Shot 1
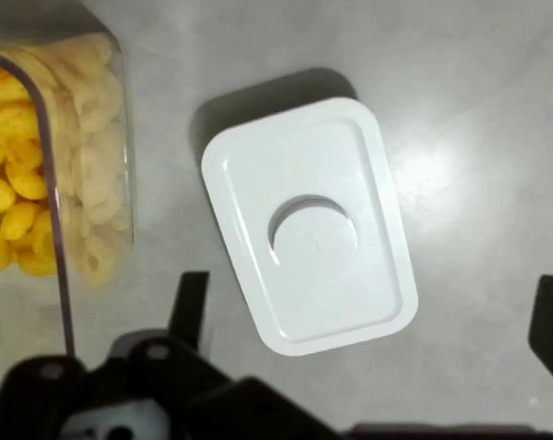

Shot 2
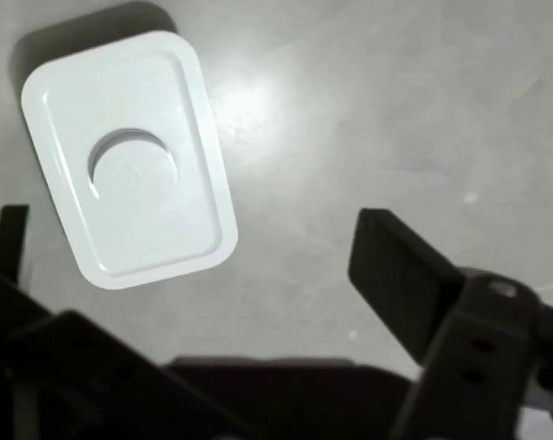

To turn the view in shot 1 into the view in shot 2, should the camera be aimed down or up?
Down
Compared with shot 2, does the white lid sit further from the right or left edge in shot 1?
Left
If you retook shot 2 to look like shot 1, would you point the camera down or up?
Up
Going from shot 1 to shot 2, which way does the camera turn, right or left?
Right
